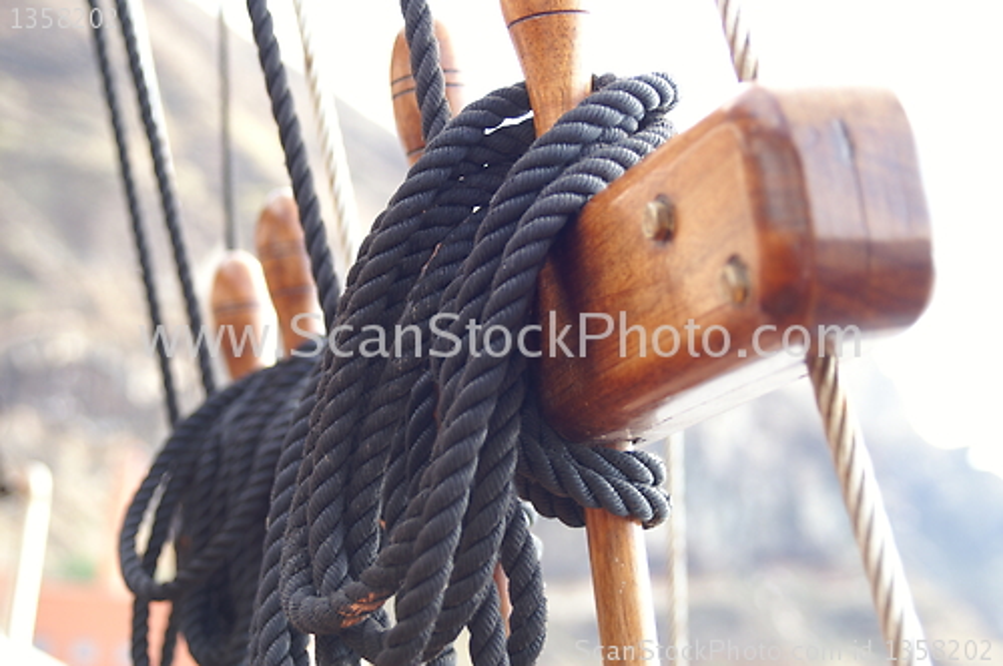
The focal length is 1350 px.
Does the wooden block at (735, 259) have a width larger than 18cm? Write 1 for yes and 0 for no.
0
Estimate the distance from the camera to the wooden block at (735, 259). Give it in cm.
56.9cm
